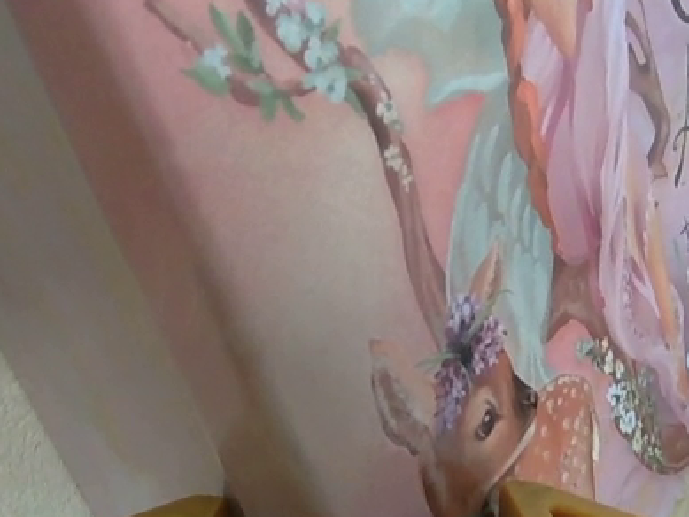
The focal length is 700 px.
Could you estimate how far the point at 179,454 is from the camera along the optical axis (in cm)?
8.4

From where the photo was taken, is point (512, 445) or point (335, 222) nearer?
point (335, 222)

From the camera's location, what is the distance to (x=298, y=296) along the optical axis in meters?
0.07

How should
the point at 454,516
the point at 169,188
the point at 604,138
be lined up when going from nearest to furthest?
the point at 169,188
the point at 454,516
the point at 604,138

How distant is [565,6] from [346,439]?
6.9 cm

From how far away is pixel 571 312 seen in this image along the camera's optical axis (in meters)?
0.10

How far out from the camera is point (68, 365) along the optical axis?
3.94 inches

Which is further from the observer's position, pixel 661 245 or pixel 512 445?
pixel 661 245

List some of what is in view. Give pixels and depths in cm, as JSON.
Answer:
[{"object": "pink illustrated rectangular tin", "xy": [376, 147], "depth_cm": 7.2}]

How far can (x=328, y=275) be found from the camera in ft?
0.22

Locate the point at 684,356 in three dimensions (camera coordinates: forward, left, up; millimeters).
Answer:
(137, -68, -20)

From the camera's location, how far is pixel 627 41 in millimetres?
115

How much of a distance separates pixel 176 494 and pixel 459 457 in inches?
1.54

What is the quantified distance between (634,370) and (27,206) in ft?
0.32

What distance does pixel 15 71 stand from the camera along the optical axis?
65 mm

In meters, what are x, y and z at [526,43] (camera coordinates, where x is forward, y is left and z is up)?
(0.092, -0.024, 0.028)

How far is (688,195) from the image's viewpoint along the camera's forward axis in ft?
0.45
